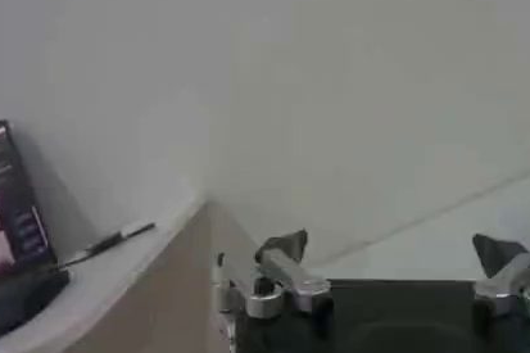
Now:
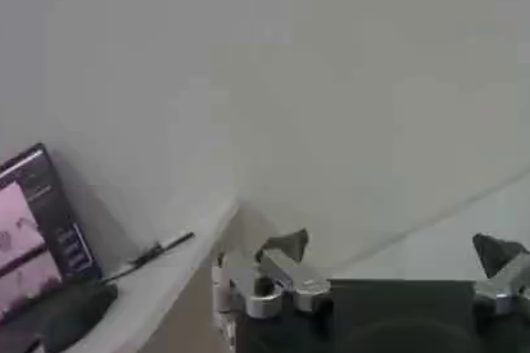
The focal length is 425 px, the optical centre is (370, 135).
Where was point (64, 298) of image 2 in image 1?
[13, 281]
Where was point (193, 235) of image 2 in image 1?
[154, 226]
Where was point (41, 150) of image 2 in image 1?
[4, 128]
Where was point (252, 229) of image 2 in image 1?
[218, 224]
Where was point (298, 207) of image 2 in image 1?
[265, 206]
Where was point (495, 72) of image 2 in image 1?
[469, 88]
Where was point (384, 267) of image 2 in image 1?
[345, 272]
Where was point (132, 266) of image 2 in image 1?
[88, 253]
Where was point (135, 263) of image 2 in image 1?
[91, 251]
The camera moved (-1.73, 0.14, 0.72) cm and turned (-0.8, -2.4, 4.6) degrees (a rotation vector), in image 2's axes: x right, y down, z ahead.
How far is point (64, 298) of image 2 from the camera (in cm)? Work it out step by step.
Same point in image 1: (13, 281)
Lens distortion: small
Corrected for the turn = (13, 281) rotated by (0.8, 2.4, -4.6) degrees = (56, 296)
Shift in x = 56 - 64 = -8 px, too small to triangulate
Depth: about 68.5 cm
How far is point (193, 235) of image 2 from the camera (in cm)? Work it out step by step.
Same point in image 1: (154, 226)
Lens distortion: small
Corrected for the turn = (154, 226) rotated by (0.8, 2.4, -4.6) degrees = (184, 234)
Shift in x = 184 - 193 = -9 px, too small to triangulate
Depth: about 63.7 cm
